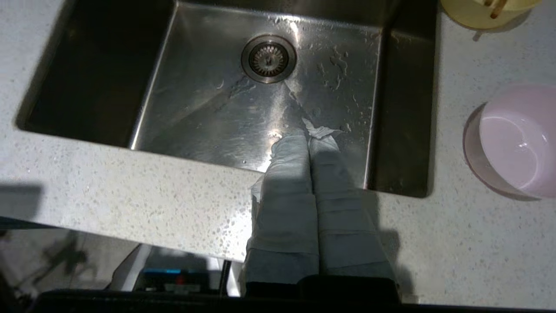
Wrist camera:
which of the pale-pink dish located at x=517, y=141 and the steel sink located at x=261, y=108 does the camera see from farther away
steel sink

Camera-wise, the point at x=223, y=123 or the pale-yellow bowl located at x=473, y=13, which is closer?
pale-yellow bowl located at x=473, y=13

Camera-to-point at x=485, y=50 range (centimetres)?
35.7

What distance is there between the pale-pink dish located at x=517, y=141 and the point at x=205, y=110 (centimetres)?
51.4

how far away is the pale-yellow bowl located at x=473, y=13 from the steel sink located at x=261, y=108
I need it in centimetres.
37.8

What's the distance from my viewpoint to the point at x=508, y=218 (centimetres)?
28.7

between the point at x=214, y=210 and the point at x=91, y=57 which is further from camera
point at x=91, y=57

